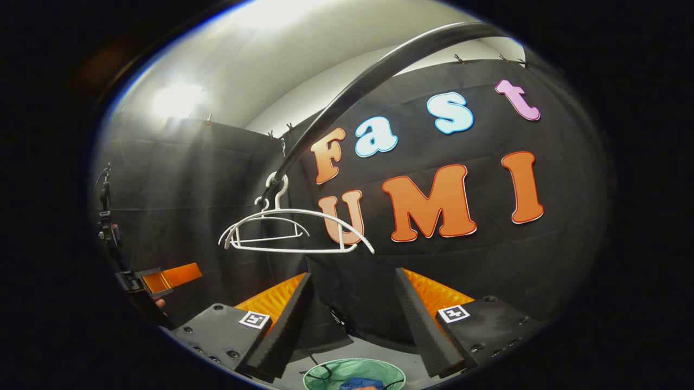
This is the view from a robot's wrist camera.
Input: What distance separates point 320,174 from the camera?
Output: Somewhere near 41.4 inches.
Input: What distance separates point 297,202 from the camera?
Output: Somewhere near 45.8 inches.
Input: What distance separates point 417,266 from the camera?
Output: Somewhere near 26.0 inches.
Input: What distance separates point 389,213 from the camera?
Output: Somewhere near 29.7 inches.
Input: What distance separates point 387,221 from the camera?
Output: Somewhere near 29.9 inches.
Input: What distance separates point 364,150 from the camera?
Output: Somewhere near 34.1 inches.
